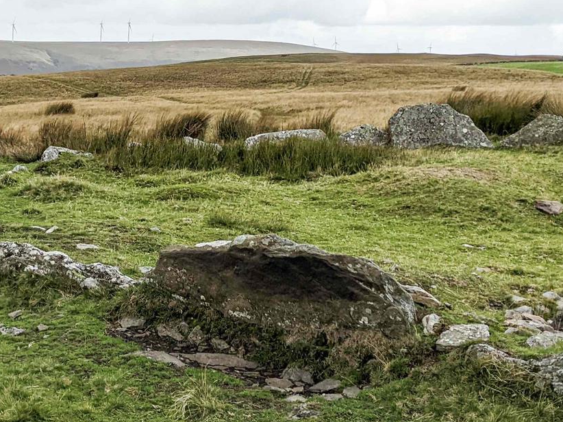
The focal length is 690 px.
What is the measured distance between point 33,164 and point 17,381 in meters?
10.7

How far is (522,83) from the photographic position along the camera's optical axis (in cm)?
5337

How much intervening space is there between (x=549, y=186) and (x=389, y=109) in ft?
49.2

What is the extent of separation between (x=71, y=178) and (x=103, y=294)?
245 inches

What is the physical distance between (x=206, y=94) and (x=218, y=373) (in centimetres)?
5008

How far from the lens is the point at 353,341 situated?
577cm

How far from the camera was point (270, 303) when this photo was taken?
632cm

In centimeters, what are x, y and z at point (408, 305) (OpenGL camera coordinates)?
(108, -78, -598)

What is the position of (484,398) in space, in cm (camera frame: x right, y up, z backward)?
(143, -130, -505)

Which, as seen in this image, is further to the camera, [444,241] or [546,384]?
[444,241]

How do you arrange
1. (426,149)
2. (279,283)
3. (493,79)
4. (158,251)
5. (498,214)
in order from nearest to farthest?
(279,283) → (158,251) → (498,214) → (426,149) → (493,79)

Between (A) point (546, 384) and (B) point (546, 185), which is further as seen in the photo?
(B) point (546, 185)

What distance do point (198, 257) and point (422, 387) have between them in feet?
8.38

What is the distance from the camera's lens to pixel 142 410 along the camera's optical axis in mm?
5075

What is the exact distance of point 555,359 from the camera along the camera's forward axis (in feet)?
17.0

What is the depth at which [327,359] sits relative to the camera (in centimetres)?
577

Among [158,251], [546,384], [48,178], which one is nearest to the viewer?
[546,384]

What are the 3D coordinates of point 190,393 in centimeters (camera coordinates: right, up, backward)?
(-66, -129, -515)

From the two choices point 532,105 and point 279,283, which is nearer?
point 279,283

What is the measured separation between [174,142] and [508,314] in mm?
10946

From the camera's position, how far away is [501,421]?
4.70 meters

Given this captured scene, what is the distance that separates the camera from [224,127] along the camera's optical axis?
1880 centimetres

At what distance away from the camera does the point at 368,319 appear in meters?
5.89
